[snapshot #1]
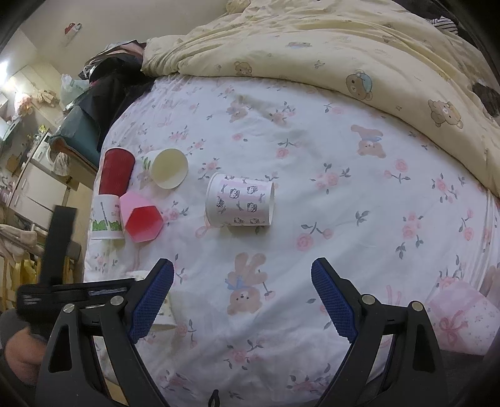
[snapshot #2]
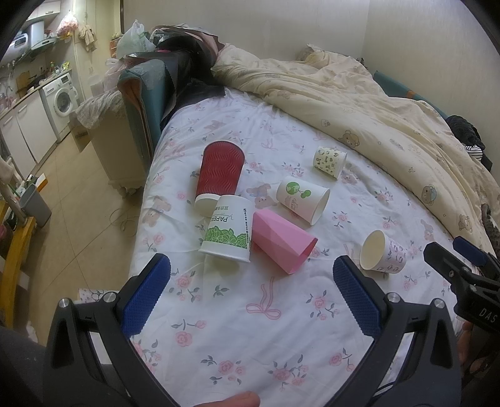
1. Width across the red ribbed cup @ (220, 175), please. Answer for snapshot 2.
approx. 7.3cm
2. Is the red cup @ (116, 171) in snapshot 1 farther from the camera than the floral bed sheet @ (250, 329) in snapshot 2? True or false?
true
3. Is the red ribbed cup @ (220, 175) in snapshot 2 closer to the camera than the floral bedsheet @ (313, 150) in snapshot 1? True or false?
false
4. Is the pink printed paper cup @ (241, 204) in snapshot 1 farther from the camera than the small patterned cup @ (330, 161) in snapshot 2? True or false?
false
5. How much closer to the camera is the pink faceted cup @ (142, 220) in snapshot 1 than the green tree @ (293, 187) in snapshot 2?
5.2cm
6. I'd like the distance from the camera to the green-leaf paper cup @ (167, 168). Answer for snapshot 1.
approx. 30.5cm
